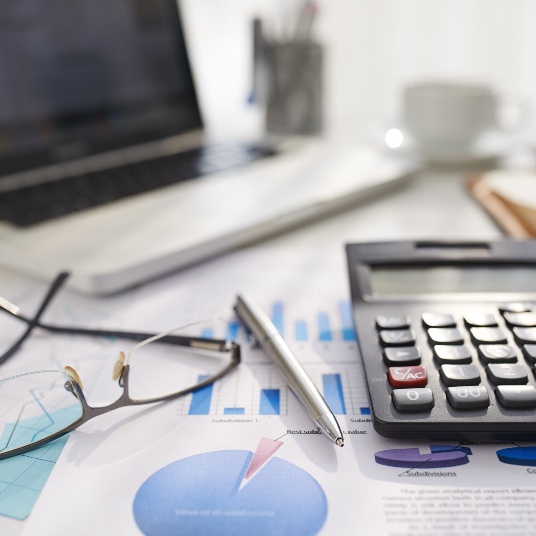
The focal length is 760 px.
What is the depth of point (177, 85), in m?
0.584
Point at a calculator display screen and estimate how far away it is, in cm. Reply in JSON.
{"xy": [459, 279], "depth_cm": 33.8}
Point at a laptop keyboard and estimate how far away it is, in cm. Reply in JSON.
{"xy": [107, 185], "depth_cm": 46.8}
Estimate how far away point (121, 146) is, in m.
0.541
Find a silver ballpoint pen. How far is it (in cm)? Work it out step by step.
Position in the image: (289, 368)
Edge pixels: (239, 295), (342, 444)
Size in the image = sqrt((342 - 239)^2 + (444 - 295)^2) = 181 px
Actual size ≈ 7.1 cm
Depth = focal length * actual size / size in the image = 760 * 7.1 / 181 = 29.8 cm
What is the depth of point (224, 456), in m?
0.261
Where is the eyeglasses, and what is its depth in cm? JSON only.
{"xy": [36, 395], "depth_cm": 29.7}
